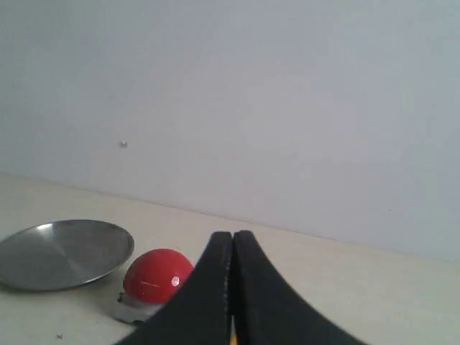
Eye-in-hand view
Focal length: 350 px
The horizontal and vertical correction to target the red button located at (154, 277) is 3.5 in to the left and 8.2 in down.
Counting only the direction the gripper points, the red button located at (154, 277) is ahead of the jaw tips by 9.9 in.
